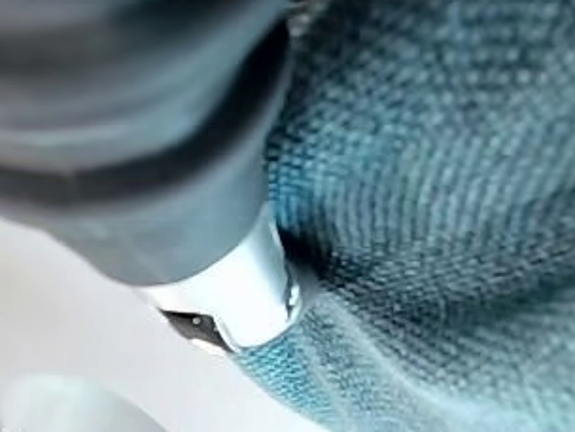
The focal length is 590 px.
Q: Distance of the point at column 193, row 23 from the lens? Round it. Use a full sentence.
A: From the lens, the point at column 193, row 23 is about 5 cm away.
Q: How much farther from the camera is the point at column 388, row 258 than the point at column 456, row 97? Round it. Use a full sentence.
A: Along the viewing axis, the point at column 388, row 258 lies beyond the point at column 456, row 97 by 3 cm.
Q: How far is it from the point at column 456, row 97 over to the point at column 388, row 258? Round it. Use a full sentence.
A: In the real scene, the point at column 456, row 97 and the point at column 388, row 258 are separated by 3 cm, point to point.
